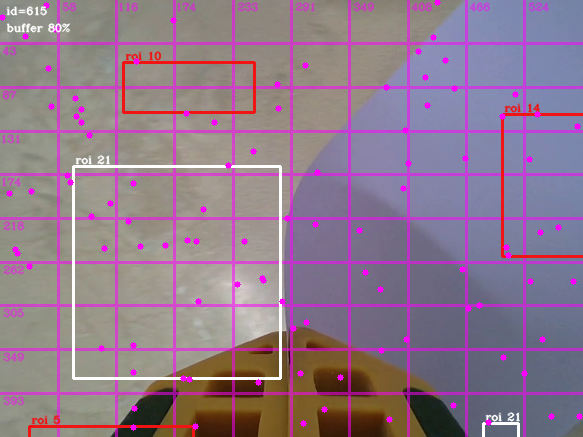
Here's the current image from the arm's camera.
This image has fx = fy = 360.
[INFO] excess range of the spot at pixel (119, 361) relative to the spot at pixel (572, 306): 7cm
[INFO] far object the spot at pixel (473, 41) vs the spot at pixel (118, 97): the spot at pixel (118, 97)
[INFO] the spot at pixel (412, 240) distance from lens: 11cm
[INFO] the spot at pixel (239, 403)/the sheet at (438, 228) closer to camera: the spot at pixel (239, 403)
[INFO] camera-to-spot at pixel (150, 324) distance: 16cm
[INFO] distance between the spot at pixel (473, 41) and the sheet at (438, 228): 6cm
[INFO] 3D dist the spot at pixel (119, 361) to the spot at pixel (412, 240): 14cm
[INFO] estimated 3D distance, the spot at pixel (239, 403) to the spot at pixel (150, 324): 12cm
